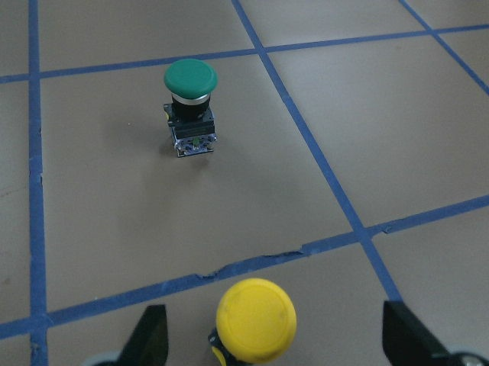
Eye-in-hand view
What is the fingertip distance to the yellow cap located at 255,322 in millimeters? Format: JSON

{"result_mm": 13}

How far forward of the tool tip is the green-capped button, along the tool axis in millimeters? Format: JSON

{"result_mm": 108}

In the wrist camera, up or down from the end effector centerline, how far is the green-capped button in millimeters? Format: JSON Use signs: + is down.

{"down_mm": -125}

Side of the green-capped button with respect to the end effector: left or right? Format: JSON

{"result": "left"}

